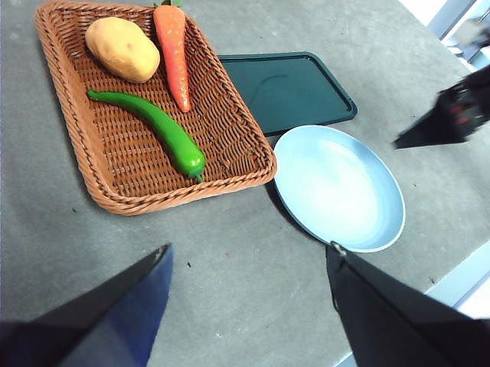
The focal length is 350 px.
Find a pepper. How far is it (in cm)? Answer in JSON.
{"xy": [174, 139], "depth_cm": 37.2}
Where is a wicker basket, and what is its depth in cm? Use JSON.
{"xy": [240, 161], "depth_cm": 40.3}
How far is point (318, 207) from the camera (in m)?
0.442
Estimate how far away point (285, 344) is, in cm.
33.3
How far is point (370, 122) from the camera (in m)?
0.596
